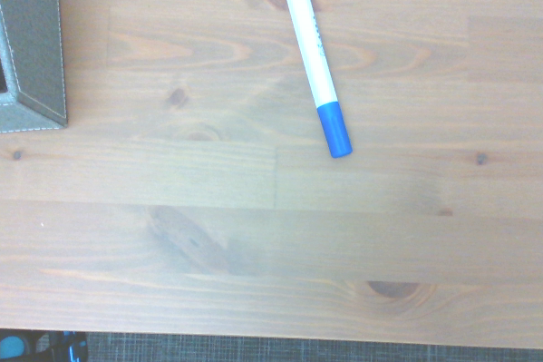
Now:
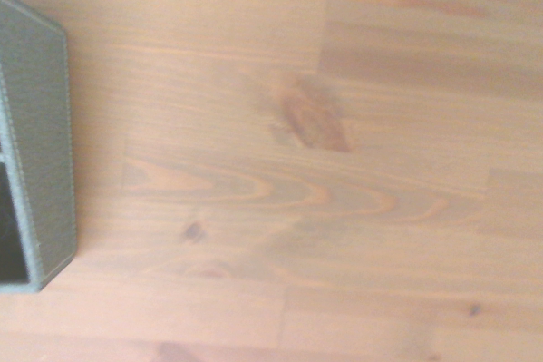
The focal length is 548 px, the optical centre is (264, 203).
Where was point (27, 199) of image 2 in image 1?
[4, 8]
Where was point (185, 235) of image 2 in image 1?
[169, 101]
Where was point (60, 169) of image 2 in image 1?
[45, 26]
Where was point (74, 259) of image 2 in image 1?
[65, 130]
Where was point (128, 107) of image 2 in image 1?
out of view
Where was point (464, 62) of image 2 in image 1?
out of view
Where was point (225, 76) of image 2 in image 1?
out of view
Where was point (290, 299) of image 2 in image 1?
[279, 161]
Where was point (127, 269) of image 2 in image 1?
[115, 138]
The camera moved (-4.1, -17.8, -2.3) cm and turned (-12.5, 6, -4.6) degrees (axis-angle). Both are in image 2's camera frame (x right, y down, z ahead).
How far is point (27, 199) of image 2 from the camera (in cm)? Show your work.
Same point in image 1: (4, 8)
Lens distortion: small
With the camera's turn undone = (4, 8) rotated by (12.5, -6, 4.6) degrees = (-83, -186)
Parallax in y = -186 − 199 = -385 px
Pixels from centre = -186 − 203 = -389 px
Depth = (focal length × move down − pixels from centre × move ahead) / parallax = (548 × (-17.8) − (-389) × (-2.3)) / (-385) = (-9754.4 − 894.7) / (-385) = -10649.1 / (-385) = 27.7 cm
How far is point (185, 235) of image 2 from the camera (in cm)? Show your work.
Same point in image 1: (169, 101)
Lens distortion: small
With the camera's turn undone = (169, 101) rotated by (12.5, -6, 4.6) degrees = (114, -45)
Parallax in y = -45 − 235 = -280 px
Pixels from centre = -45 − 203 = -248 px
Depth = (focal length × move down − pixels from centre × move ahead) / parallax = (548 × (-17.8) − (-248) × (-2.3)) / (-280) = (-9754.4 − 570.4) / (-280) = -10324.8 / (-280) = 36.9 cm
